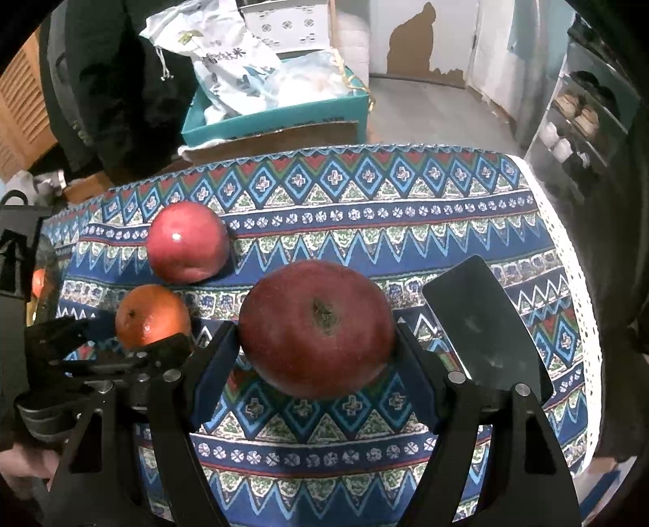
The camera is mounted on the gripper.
Operator: nearer the camera? the bright apple at (x=188, y=242) or point (x=175, y=106)
Return JSON.
Robot: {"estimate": "bright apple at (x=188, y=242)"}
Operator: Now find how far the bright apple at (x=188, y=242) is from the dark red apple at (x=316, y=328). Report lengths in centimetres. Return JSON.
Robot: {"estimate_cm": 12.1}
Operator: Compute the norm of the vector from point (x=507, y=136) to the dark phone at (x=487, y=324). Report lengths in centimetres. Return JSON.
Robot: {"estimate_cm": 132.9}
